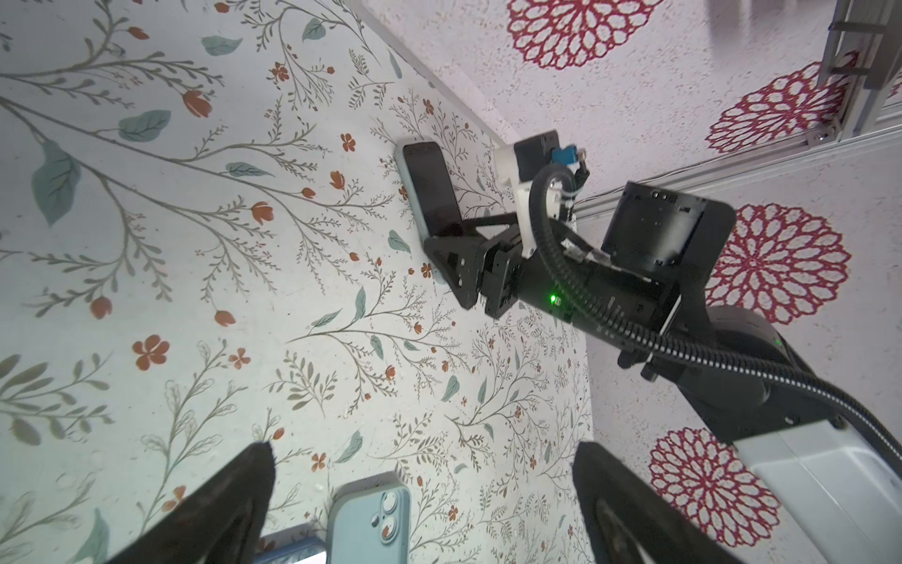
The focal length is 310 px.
Vertical misalignment, gripper frame, to the phone at pixel (429, 185): how much and which way? Reply in plain English.
Answer: 1.7cm up relative to the gripper axis.
Where along the depth axis is the phone at pixel (429, 185), counting from the camera? Reply in plain English.
Answer: The depth is 35.7cm.
Looking at the image, how far left or right of the fingertips is the phone at pixel (429, 185)? Reply in plain English.
Answer: Probably 1.0cm to the right.
